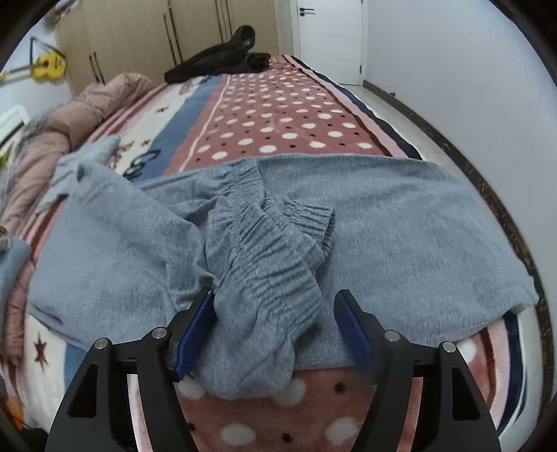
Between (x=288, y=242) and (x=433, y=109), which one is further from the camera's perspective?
(x=433, y=109)

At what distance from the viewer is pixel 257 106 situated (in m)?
0.348

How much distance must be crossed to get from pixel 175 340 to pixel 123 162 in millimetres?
383

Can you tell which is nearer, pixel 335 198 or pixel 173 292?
pixel 173 292

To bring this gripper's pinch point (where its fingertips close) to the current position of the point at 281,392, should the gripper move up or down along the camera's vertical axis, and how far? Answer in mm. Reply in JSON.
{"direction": "down", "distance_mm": 54}

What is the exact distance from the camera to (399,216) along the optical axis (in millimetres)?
153

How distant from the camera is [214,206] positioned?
0.509 ft

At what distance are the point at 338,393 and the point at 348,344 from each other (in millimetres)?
41

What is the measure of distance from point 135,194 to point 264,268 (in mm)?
134

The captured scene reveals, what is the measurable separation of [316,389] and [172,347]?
85 mm

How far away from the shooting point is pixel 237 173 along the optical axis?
17.3 centimetres

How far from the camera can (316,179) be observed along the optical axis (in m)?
0.184

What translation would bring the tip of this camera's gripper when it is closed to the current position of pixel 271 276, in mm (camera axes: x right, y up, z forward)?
(-2, 18, -29)

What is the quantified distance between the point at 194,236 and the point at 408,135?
176.9 cm

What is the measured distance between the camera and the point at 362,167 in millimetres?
184

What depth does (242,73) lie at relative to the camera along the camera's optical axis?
0.593m

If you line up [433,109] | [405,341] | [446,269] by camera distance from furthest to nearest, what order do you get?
[433,109] > [446,269] > [405,341]

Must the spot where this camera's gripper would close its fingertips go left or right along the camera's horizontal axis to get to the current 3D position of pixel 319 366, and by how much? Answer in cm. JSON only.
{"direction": "right", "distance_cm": 2.5}

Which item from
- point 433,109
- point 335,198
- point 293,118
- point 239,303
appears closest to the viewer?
point 239,303

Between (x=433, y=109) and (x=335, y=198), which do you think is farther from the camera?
(x=433, y=109)

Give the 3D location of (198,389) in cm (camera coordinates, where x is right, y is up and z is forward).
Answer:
(-4.7, -9.6, 10.3)

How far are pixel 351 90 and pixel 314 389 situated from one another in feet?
8.938

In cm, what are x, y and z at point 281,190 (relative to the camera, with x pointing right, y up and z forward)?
(0.7, 4.0, 18.3)

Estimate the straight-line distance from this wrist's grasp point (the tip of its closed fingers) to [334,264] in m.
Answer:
0.044

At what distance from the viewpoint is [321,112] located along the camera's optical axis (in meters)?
0.303

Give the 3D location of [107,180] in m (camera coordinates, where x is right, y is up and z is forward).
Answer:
(-0.162, 0.055, 0.158)

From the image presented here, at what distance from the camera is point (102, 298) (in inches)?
4.48
